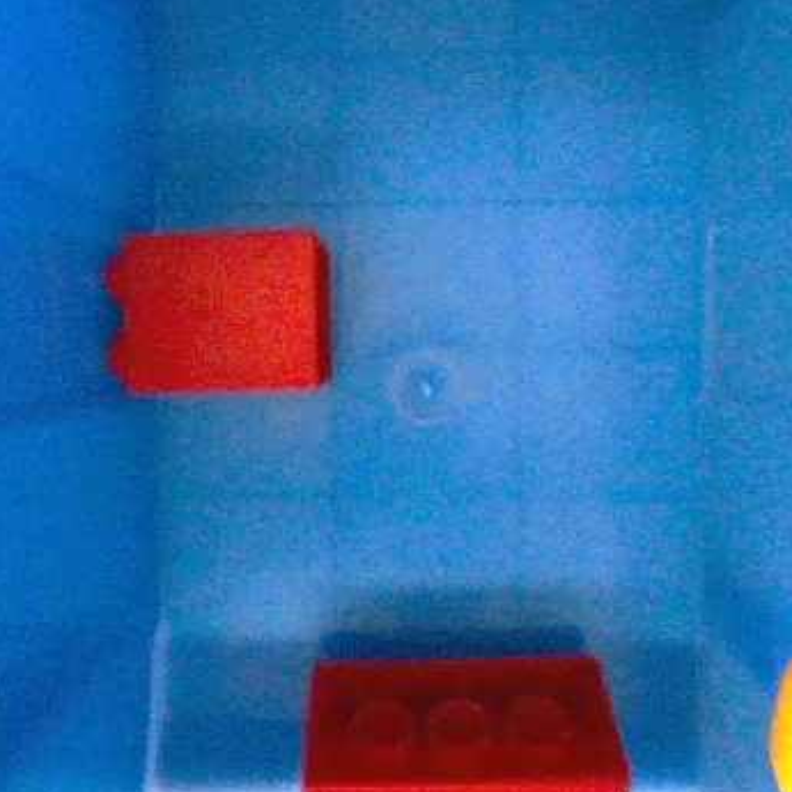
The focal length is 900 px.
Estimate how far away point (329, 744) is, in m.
0.177
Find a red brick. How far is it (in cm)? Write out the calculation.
Pixel: (469, 744)
Edges: (304, 748), (623, 748)
Size in the image = 623 - 304 = 319 px
Real size ≈ 6.2 cm
Distance = focal length * real size / size in the image = 900 * 6.2 / 319 = 17.5 cm
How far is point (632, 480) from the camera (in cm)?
20.3
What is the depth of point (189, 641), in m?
0.210
